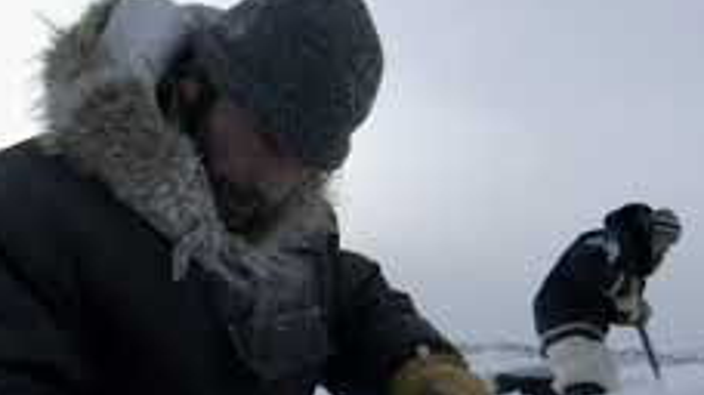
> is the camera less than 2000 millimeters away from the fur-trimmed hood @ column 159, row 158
yes
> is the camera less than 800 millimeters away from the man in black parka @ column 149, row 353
no
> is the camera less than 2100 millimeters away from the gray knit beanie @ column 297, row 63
yes
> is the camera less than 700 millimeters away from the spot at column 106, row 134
no
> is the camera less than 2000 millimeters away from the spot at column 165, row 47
yes
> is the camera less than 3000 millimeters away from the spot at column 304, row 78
yes
